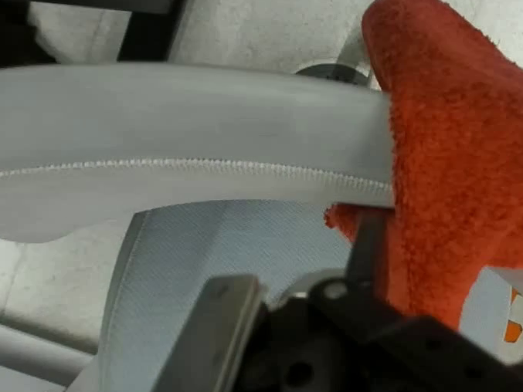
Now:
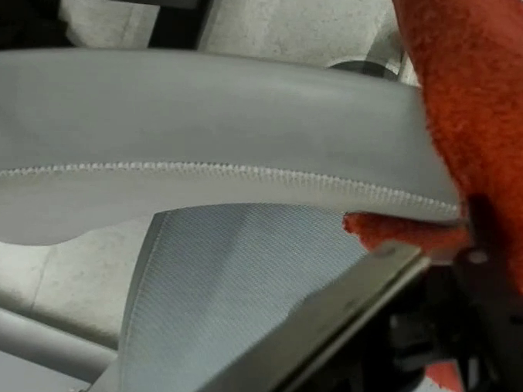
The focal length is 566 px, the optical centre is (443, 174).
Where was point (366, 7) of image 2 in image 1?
[336, 12]
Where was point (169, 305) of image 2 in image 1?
[149, 302]
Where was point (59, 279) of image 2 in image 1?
[30, 284]
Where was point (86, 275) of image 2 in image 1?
[58, 279]
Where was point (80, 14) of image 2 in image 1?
[50, 19]
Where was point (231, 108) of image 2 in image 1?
[230, 111]
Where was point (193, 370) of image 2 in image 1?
hidden
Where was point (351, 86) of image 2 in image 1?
[332, 92]
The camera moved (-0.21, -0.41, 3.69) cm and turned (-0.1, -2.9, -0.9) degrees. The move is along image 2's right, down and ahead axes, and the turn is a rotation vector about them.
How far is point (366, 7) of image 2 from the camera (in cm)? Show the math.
In image 1: (336, 12)
Lens distortion: small
Without the rotation = (336, 12) rotated by (0.1, 2.9, 0.9) degrees = (368, 11)
Shift in y = 11 − 7 = 4 px, too small to triangulate
Depth ≈ 99.7 cm
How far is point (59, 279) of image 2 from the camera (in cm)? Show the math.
In image 1: (30, 284)
Lens distortion: small
Without the rotation = (30, 284) rotated by (0.1, 2.9, 0.9) degrees = (71, 273)
Shift in x = 71 − 59 = 12 px
Pixels from centre = 71 − 443 = -372 px
Depth = (focal length × move right − pixels from centre × move ahead) / shift = (566 × (-0.21) − (-372) × 3.69) / 12 = (-118.86 − (-1372.68)) / 12 = 1253.82 / 12 = 104.5 cm
